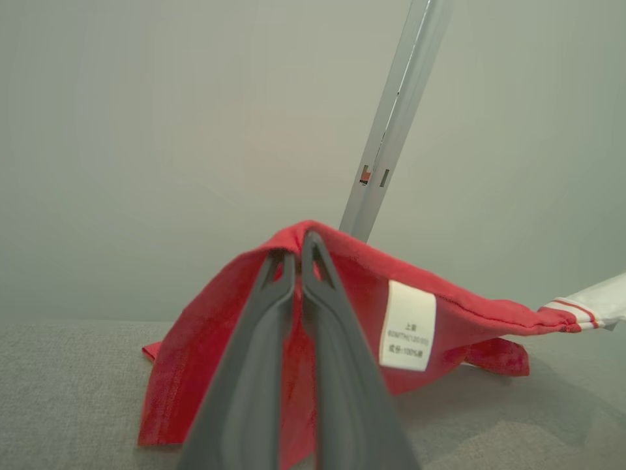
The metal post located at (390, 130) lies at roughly 59 cm from the camera.
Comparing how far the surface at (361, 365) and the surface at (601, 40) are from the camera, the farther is the surface at (601, 40).
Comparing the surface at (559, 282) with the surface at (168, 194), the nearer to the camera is the surface at (168, 194).
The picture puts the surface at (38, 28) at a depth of 35 cm.
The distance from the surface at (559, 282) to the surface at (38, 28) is 129 cm.
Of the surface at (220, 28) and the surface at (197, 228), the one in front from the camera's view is the surface at (220, 28).
